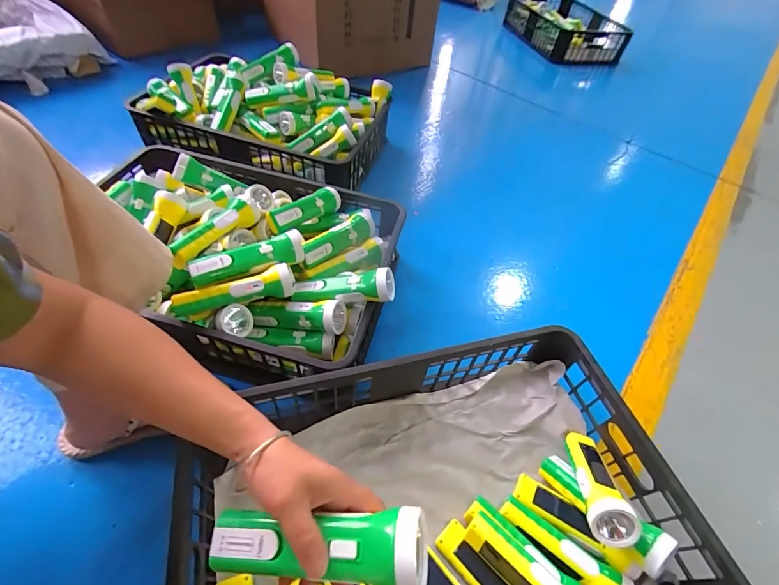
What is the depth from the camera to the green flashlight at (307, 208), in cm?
72.4
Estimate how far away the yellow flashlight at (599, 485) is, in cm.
50.2
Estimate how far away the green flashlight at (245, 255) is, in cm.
58.1
